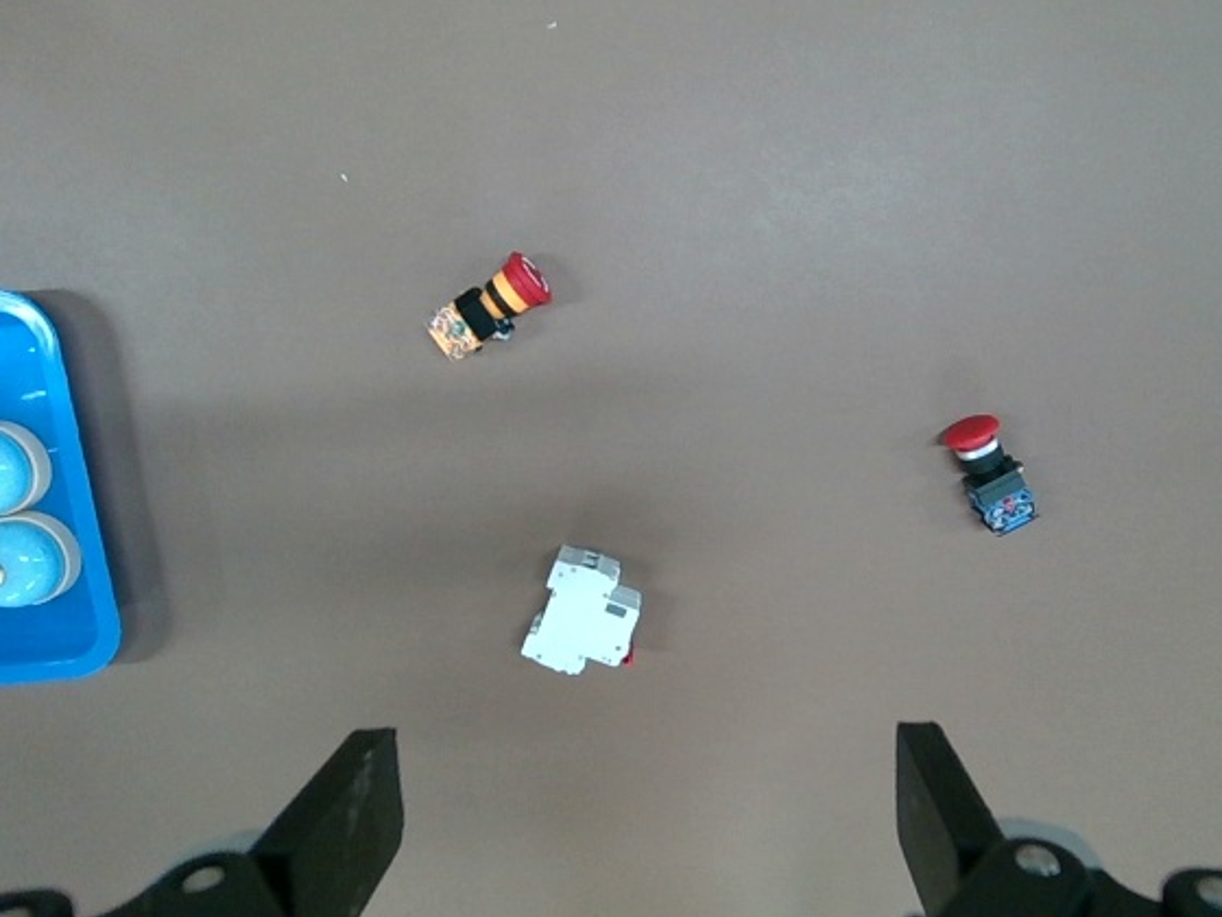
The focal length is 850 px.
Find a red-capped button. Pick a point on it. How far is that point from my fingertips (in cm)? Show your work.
Where the fingertips would meet: pixel (647, 741), depth ~ 16.4 cm
Red-capped button: pixel (967, 435), depth ~ 56.9 cm
Forward = object depth - fingertip depth = 56.9 - 16.4 = 40.5 cm
Right of the fingertips ~ 18.9 cm
Down from the fingertips ~ -5.8 cm
Distance = sqrt(forward**2 + right**2 + down**2) = sqrt(40.5**2 + 18.9**2 + (-5.8)**2) = 45.1 cm
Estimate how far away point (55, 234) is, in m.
0.550
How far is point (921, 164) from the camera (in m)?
0.557
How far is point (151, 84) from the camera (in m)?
0.534
